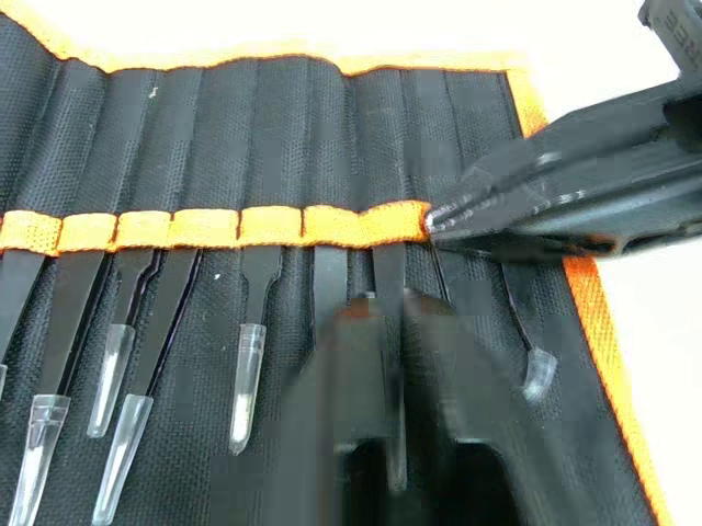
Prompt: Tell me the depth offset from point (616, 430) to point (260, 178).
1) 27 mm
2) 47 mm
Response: 1

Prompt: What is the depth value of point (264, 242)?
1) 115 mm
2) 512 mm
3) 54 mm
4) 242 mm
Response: 1

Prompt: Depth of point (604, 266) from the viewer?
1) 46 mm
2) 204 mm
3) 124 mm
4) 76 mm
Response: 3

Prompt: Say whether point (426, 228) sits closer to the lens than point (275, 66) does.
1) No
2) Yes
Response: 2

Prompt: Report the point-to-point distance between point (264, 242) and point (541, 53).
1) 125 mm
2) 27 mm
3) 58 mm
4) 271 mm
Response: 1

